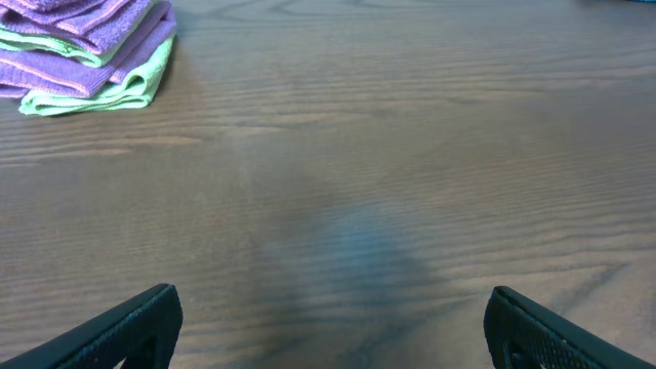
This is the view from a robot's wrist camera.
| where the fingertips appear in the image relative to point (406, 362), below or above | above |
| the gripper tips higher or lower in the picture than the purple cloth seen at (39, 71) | lower |
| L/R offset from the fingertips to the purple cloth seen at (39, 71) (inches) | 10 left |
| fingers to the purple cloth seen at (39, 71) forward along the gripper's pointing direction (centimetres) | 24 |
